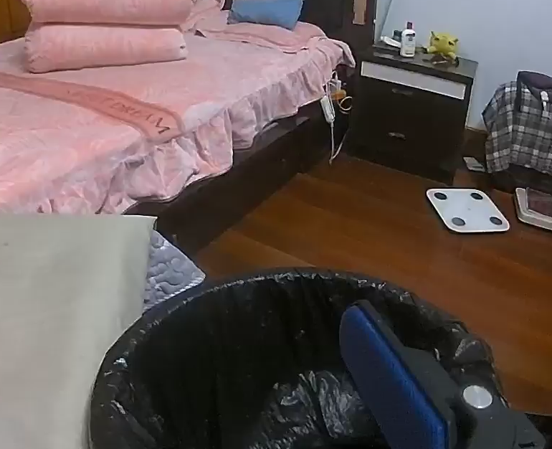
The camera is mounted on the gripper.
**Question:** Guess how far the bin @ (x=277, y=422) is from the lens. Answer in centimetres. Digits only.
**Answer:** 46.6

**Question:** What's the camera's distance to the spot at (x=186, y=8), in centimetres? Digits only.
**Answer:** 138.3

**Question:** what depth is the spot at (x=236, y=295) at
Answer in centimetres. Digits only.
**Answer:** 45.2

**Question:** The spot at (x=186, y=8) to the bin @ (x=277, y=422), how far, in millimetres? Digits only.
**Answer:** 1367

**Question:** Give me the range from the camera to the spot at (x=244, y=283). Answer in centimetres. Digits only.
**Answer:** 45.5

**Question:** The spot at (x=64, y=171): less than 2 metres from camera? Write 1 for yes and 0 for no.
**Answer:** 1

